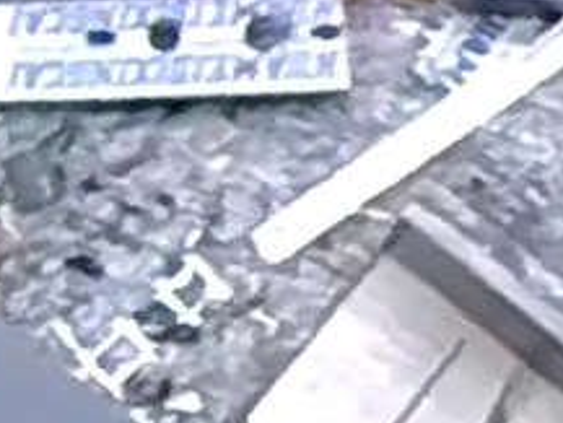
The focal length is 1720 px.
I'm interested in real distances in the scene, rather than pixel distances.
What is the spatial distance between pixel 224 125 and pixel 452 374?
0.198 meters

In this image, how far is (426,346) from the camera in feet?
2.570

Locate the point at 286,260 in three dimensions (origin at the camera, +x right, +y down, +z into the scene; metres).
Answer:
(0.003, 0.025, 0.869)

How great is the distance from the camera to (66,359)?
0.852 metres

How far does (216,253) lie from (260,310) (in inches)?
1.43

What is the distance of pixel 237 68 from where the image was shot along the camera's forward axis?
0.873 m

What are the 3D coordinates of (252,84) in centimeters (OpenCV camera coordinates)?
(-1.5, -6.5, 87.4)

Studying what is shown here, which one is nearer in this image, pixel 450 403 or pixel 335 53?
pixel 450 403

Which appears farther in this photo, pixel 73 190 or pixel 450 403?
pixel 73 190

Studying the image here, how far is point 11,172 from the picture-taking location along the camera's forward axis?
2.886 feet

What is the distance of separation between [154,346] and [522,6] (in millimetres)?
260

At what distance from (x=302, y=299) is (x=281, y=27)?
138 millimetres

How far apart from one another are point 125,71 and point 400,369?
0.725 ft

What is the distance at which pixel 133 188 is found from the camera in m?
0.882

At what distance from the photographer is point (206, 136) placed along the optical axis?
890 millimetres

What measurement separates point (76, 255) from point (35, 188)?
0.041 metres

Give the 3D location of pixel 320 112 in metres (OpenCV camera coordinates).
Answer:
(0.020, -0.051, 0.894)

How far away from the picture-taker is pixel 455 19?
0.900m

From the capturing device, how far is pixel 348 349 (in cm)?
77.9

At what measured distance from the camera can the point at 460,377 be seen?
30.65 inches
